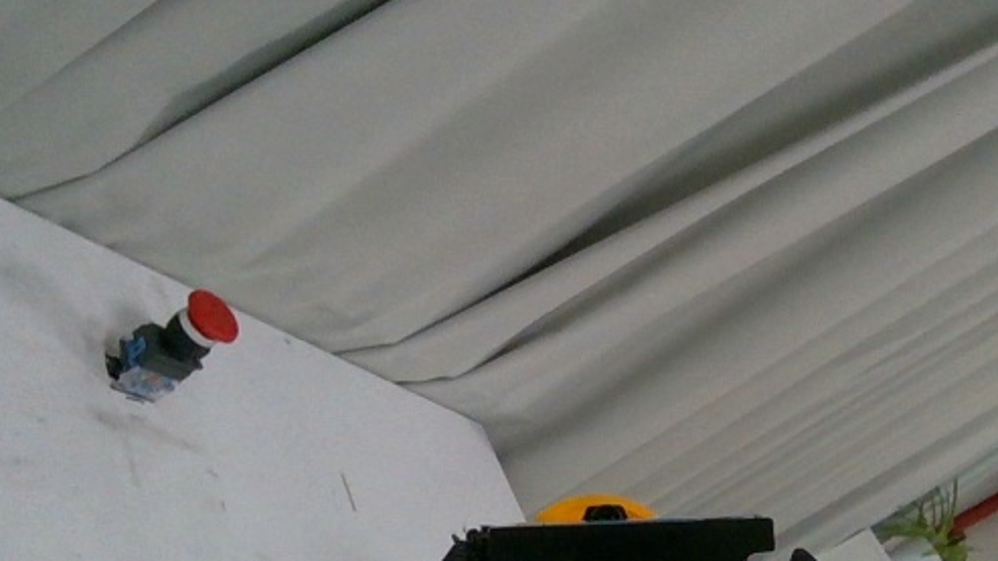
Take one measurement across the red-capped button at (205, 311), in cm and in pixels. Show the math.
True size ≈ 3.6 cm
Opposite edges: (190, 296), (233, 339)
Size in the image = √((233 - 190)² + (339 - 296)²) = 61 px
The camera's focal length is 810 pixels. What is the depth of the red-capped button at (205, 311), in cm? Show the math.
Depth = focal length × true size / size in the image = 810 × 3.6 / 61 = 47.8 cm
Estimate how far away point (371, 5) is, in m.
0.465
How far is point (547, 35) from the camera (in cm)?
52.9
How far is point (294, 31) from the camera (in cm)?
45.7
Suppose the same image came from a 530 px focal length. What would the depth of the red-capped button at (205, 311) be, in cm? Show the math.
Depth = focal length × true size / size in the image = 530 × 3.6 / 61 = 31.3 cm
